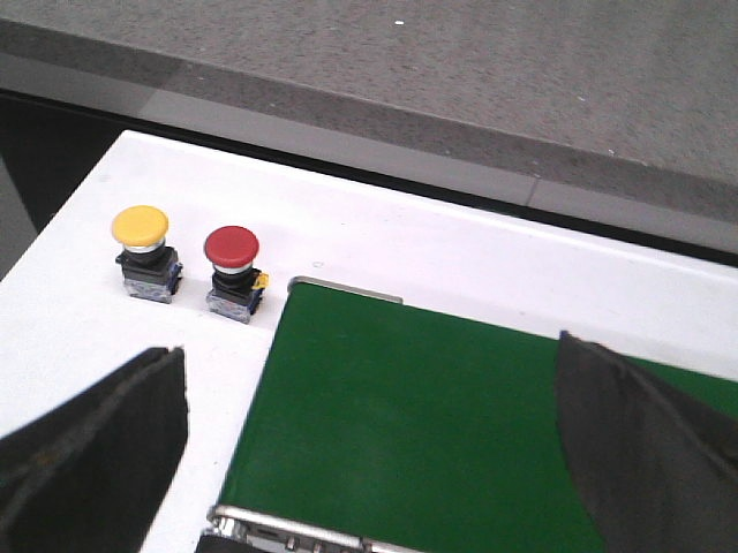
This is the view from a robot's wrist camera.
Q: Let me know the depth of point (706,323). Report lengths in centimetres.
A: 50.3 cm
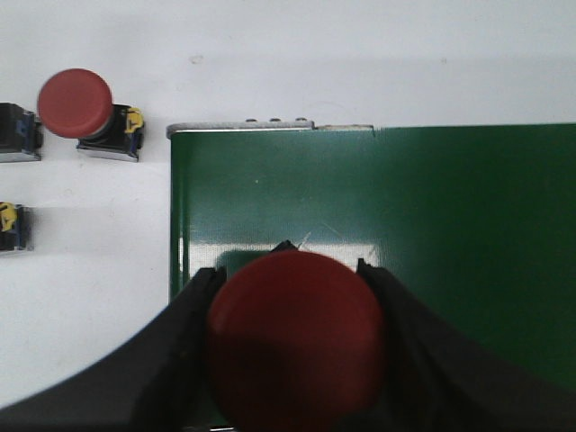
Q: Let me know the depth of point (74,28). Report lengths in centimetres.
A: 31.6 cm
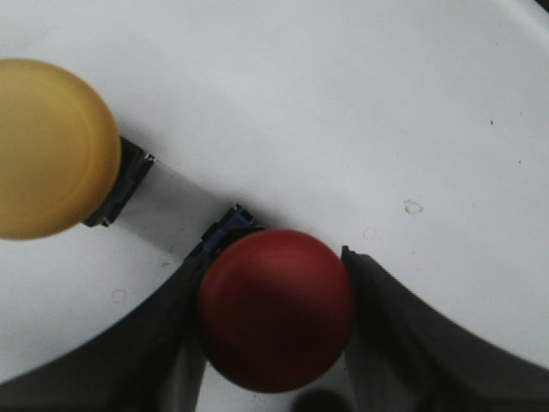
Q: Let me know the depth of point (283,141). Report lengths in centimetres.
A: 17.6 cm
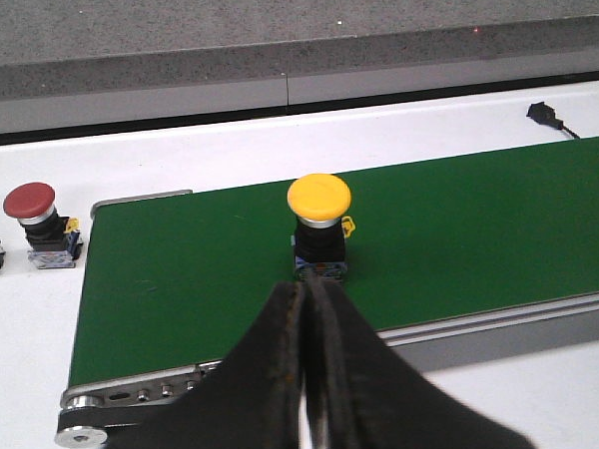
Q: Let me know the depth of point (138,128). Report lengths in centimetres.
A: 57.3 cm
